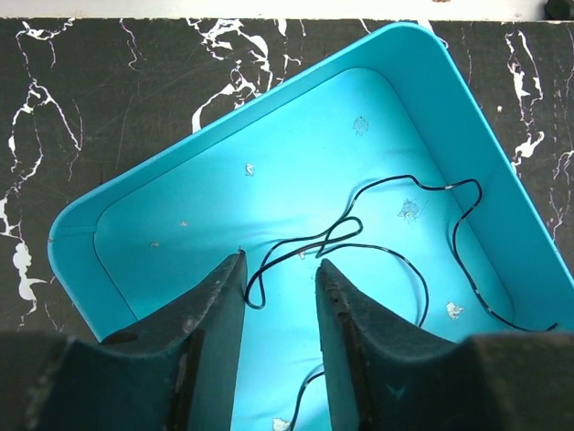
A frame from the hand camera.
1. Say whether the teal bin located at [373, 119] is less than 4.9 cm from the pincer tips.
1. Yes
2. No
2
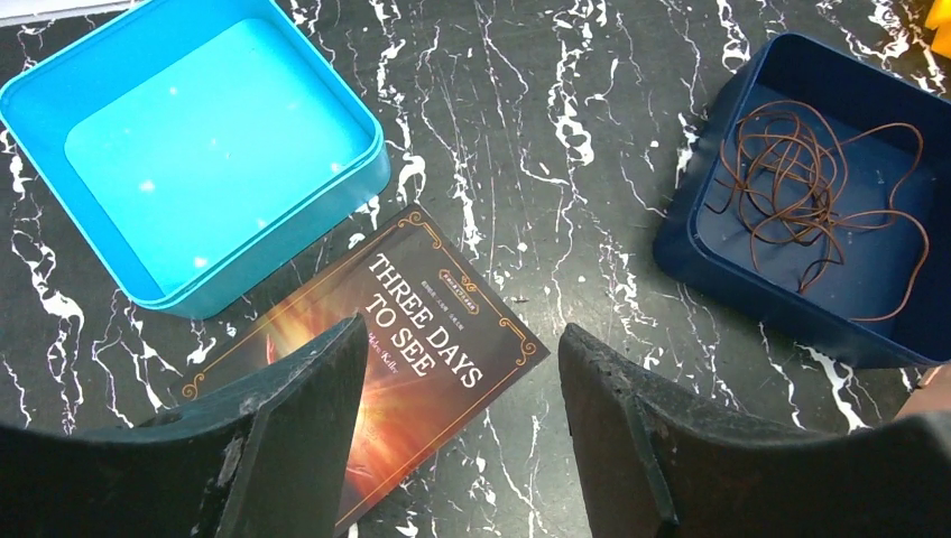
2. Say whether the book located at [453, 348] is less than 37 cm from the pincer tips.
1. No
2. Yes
2
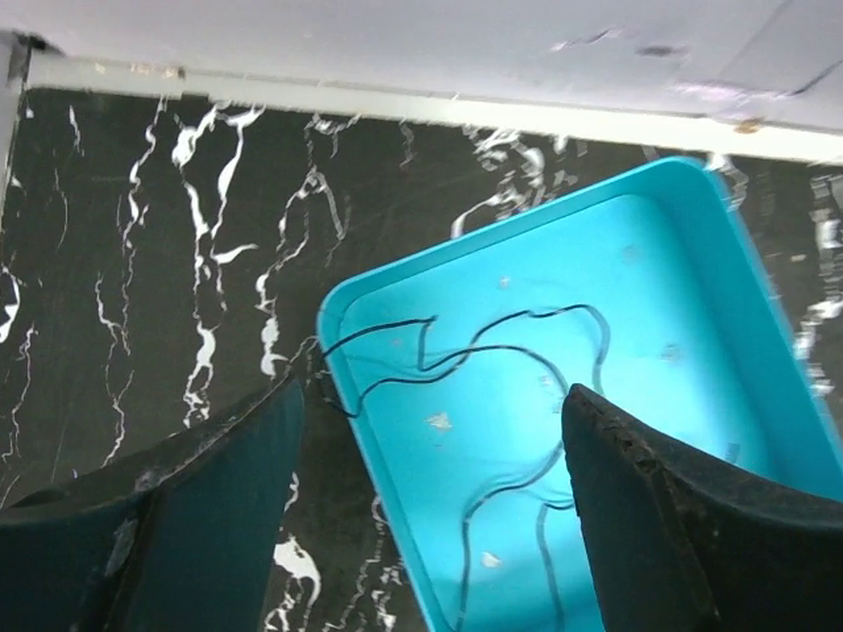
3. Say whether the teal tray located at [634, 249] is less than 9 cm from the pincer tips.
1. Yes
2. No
2
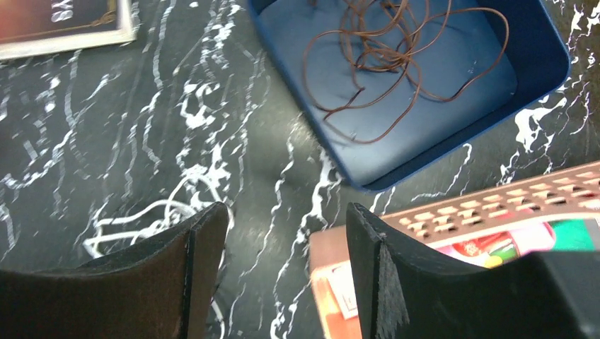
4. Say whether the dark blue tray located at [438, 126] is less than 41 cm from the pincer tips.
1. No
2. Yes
2
